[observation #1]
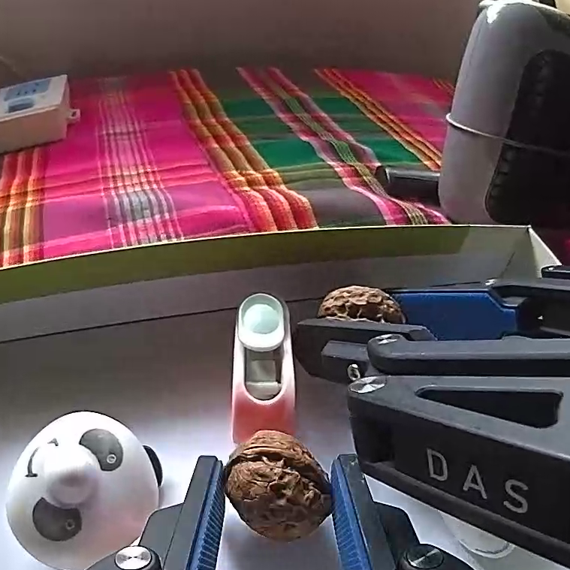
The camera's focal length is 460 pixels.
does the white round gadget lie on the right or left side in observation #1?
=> left
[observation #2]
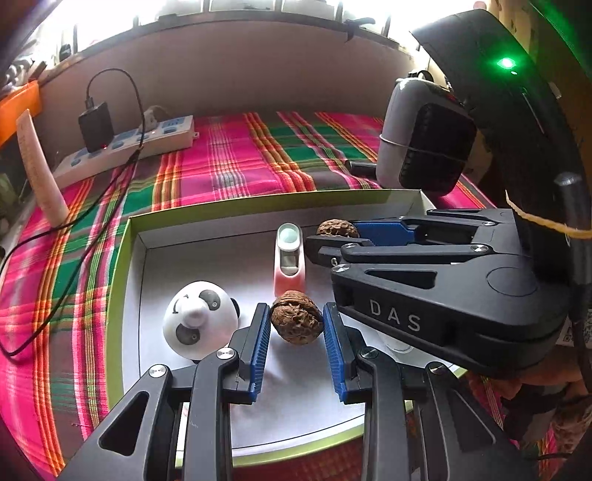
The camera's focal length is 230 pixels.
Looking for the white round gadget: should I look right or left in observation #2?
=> left
